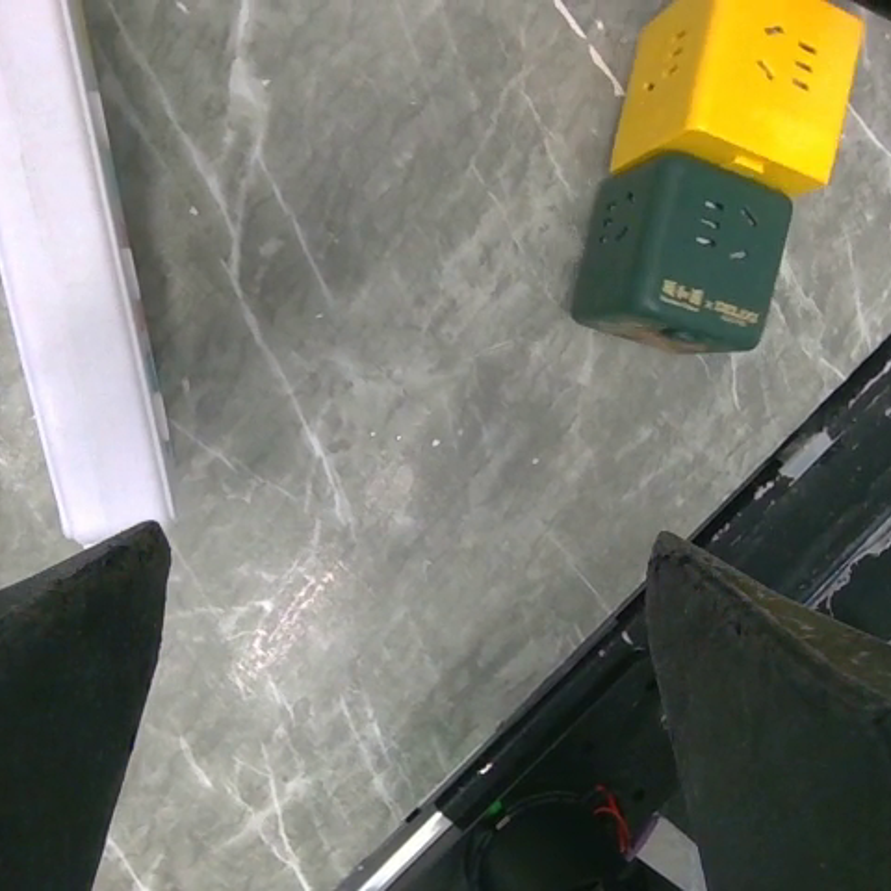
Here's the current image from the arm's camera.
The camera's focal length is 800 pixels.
To stop the white power strip from being pushed sideways into the yellow cube seen at x=745, y=64, which side of the white power strip should a stopper go on, right or left, as the camera sees it?
[1] left [2] right
Answer: 2
From the camera's view, which way should the white power strip be slid if it is meant to get closer to the yellow cube seen at x=745, y=64 sideways: right or left?
[1] left [2] right
Answer: 2
From the camera's view, which side of the green cube seen at x=685, y=245, left or right, is nearer to the gripper?
[1] left [2] right
Answer: 1
